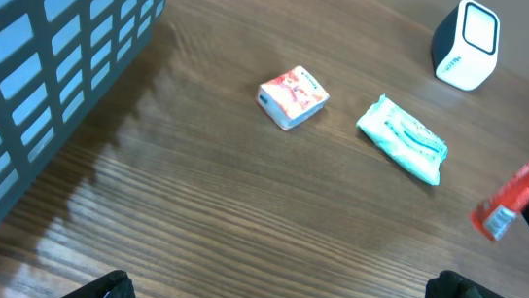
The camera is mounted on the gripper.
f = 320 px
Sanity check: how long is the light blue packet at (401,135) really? about 0.110 m
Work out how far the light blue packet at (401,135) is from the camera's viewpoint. about 0.386 m
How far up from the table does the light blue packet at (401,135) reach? about 0.037 m
